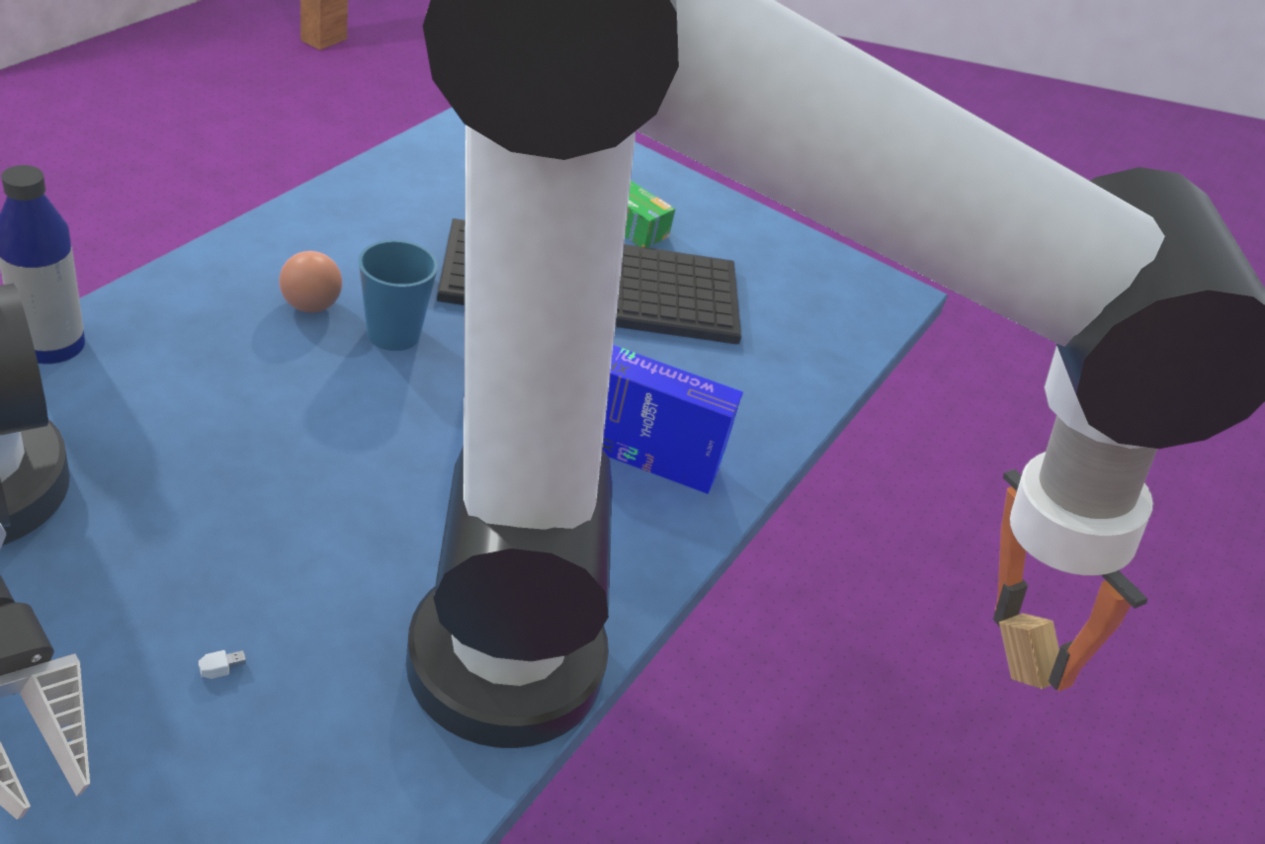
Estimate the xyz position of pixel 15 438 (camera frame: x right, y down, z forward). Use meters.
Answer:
(-0.451, 0.012, 0.922)

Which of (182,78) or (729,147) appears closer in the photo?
(729,147)

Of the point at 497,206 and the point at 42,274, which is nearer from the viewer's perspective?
the point at 497,206

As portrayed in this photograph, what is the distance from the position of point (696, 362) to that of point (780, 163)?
0.63 metres

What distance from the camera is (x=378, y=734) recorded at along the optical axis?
2.833 ft

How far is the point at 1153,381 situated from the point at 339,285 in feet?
2.44

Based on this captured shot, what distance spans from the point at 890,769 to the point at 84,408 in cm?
113.8

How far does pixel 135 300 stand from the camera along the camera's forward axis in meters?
1.15

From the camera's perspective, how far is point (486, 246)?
2.102ft

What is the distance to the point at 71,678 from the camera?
2.298 ft

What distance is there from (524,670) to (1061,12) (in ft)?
9.95

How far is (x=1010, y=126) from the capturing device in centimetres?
319.4

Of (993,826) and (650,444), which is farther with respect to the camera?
(993,826)

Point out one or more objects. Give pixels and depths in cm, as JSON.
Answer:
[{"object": "block", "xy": [1030, 648], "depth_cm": 88.9}, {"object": "ball", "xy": [310, 282], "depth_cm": 114.0}]

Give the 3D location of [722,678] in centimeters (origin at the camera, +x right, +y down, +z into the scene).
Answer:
(12.6, 35.7, 175.5)

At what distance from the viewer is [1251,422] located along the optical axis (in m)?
2.43

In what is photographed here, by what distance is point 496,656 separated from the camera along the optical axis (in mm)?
820

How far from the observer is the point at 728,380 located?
121.4cm
